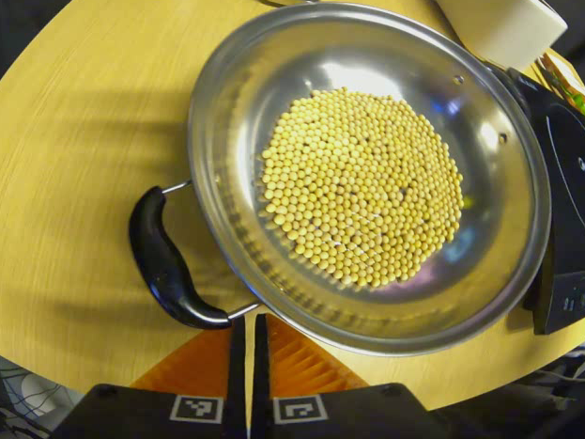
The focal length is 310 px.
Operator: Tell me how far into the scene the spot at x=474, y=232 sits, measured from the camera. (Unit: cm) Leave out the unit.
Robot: 21.6
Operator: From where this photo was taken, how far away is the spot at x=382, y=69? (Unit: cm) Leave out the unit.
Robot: 22.4
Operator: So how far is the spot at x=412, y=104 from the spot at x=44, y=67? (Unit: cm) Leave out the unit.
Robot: 35.4
